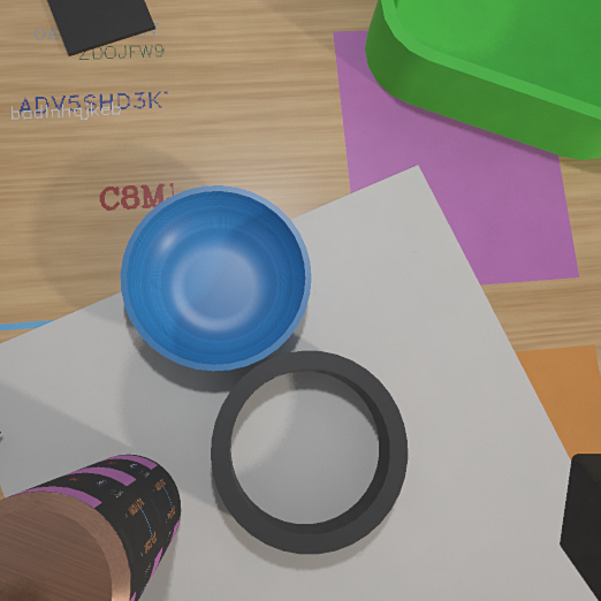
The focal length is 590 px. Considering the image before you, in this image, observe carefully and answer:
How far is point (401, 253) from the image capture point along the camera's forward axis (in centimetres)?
32.4

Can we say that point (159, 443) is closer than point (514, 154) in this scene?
Yes

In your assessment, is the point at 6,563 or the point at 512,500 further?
the point at 512,500

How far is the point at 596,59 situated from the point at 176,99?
0.248 m

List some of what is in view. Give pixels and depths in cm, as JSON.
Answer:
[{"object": "bowl", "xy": [215, 278], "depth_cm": 30.9}, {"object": "tray", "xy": [510, 40], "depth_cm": 34.9}, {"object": "tile", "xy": [96, 10], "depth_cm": 33.0}, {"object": "can", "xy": [78, 545], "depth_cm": 16.1}]

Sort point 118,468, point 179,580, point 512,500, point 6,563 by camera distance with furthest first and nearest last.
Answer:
point 512,500 > point 179,580 > point 118,468 > point 6,563

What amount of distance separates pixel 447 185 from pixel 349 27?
110mm

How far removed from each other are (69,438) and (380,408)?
6.07 inches

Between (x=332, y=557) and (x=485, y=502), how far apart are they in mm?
83

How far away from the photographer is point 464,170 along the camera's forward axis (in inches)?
13.22

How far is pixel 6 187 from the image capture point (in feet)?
1.023

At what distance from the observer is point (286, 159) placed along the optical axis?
1.075 ft

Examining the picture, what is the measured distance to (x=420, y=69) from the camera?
30.7 centimetres

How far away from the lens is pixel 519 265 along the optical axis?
1.079ft

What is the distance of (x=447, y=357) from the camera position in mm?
316

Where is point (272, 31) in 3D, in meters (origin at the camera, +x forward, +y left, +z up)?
(0.340, 0.016, 0.155)

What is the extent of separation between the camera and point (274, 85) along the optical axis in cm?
33.5

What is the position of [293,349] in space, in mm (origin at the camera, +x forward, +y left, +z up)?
(310, 4, -26)
